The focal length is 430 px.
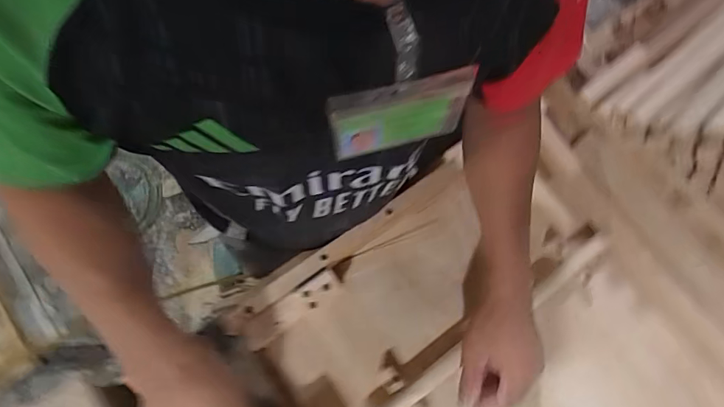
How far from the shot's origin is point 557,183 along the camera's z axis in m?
0.626

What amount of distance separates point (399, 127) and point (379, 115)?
2.8cm

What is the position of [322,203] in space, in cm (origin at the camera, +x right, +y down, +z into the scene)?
(-4.2, 0.0, 45.9)

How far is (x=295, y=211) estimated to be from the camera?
1.478ft

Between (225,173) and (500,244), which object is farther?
(500,244)

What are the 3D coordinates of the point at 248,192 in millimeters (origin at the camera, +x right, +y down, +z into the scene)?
(-110, -10, 422)

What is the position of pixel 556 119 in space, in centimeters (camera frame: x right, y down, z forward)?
(28.4, -12.2, 62.6)

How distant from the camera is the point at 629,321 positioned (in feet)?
1.853

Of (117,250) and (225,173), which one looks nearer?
(225,173)

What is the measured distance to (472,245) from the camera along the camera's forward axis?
607 millimetres

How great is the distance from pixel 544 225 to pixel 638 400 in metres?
0.249

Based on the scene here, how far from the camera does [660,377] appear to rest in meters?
0.550

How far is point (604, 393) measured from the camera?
555 millimetres

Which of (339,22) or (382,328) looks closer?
(339,22)

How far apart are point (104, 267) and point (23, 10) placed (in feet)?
0.812

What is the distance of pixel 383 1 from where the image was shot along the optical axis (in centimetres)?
23.8

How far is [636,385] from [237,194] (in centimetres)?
55.0

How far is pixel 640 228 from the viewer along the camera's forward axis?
56.1cm

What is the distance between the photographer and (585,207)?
0.608 metres

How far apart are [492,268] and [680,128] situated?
24.5 cm

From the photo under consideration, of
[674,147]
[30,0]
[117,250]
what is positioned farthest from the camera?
[674,147]

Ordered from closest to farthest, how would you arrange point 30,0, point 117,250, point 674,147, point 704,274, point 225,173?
1. point 30,0
2. point 225,173
3. point 117,250
4. point 674,147
5. point 704,274

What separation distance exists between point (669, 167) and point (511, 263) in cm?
21.6
